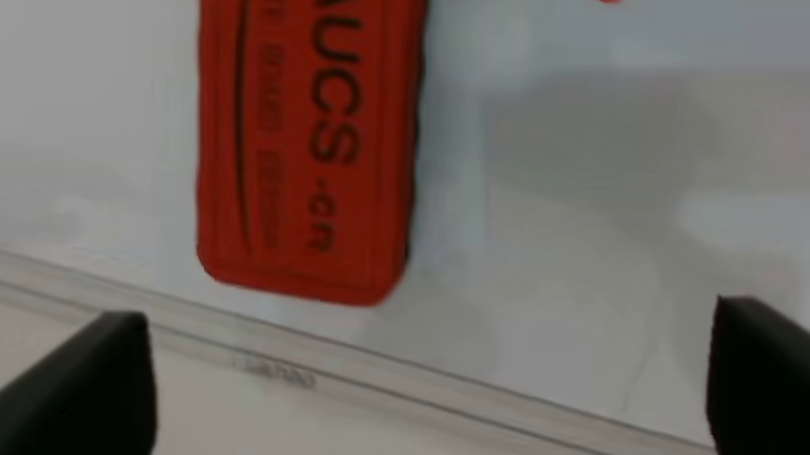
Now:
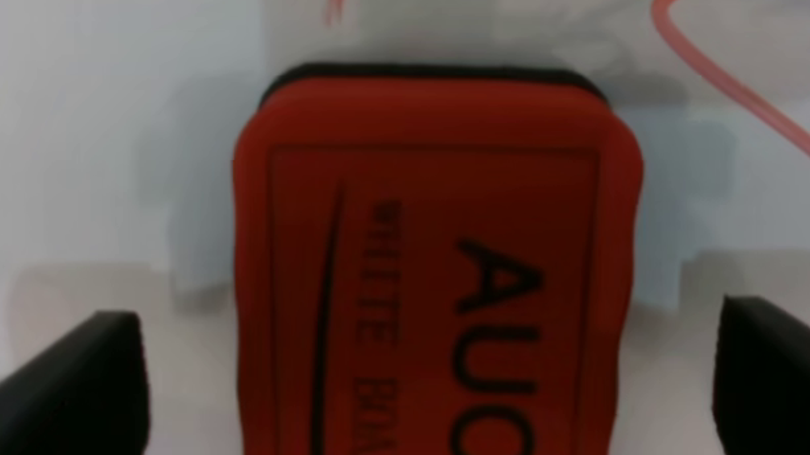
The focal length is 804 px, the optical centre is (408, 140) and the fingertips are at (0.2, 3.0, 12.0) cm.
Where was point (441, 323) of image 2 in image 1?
[306, 12]
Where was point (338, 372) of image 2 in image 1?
[250, 38]
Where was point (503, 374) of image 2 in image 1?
[342, 49]
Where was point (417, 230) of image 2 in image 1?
out of view
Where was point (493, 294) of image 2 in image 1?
out of view
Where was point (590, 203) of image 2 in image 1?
out of view
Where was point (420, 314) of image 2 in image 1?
[295, 5]
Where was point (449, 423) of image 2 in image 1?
[311, 78]
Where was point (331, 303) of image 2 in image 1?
out of view
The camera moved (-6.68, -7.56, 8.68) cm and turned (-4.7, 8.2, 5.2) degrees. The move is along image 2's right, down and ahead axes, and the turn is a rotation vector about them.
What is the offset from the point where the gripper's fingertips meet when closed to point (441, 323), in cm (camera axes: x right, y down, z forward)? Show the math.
Match in image 1: (306, 12)
Lens distortion: small
Without the rotation = (306, 12) rotated by (4.7, -8.2, -5.2) degrees = (168, -46)
Shift in y = -46 - 323 = -369 px
Pixels from centre = -46 - 140 = -186 px
Depth = (focal length * move down - pixels from centre * move ahead) / shift = (804 * (-7.56) - (-186) * 8.68) / (-369) = (-6078.24 - (-1614.48)) / (-369) = -4463.76 / (-369) = 12.1 cm
Right of the camera = (x - centre x) * depth / focal length = (441 - 408) * 12.1 / 804 = 0.5 cm
Down from the camera = (y - centre y) * depth / focal length = (323 - 140) * 12.1 / 804 = 2.8 cm
From the fingertips = (right, down, depth) - fingertips = (0.5, 2.8, 12.1) - (0.2, 3.0, 12.0) = (0.3, -0.2, 0.1) cm
Would the fingertips close on that exact spot? yes
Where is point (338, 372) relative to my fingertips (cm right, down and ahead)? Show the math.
Match in image 1: (250, 38)
Lens distortion: small
Without the rotation = (250, 38) rotated by (4.7, -8.2, -5.2) degrees = (111, -14)
Shift in y = -14 - 372 = -386 px
Pixels from centre = -14 - 140 = -154 px
Depth = (focal length * move down - pixels from centre * move ahead) / shift = (804 * (-7.56) - (-154) * 8.68) / (-386) = (-6078.24 - (-1336.72)) / (-386) = -4741.52 / (-386) = 12.3 cm
Right of the camera = (x - centre x) * depth / focal length = (338 - 408) * 12.3 / 804 = -1.1 cm
Down from the camera = (y - centre y) * depth / focal length = (372 - 140) * 12.3 / 804 = 3.5 cm
From the fingertips = (right, down, depth) - fingertips = (-1.1, 3.5, 12.3) - (0.2, 3.0, 12.0) = (-1.3, 0.5, 0.3) cm
Would the fingertips close on that exact spot? yes
